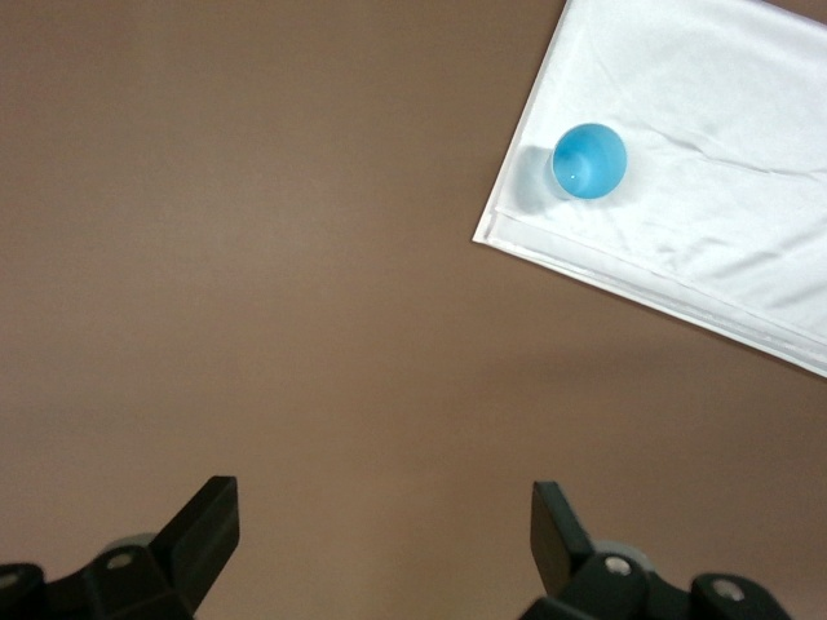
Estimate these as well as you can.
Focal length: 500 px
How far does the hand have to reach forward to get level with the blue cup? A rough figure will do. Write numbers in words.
thirty-six centimetres
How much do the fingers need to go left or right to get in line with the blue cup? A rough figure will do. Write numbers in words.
right eighteen centimetres
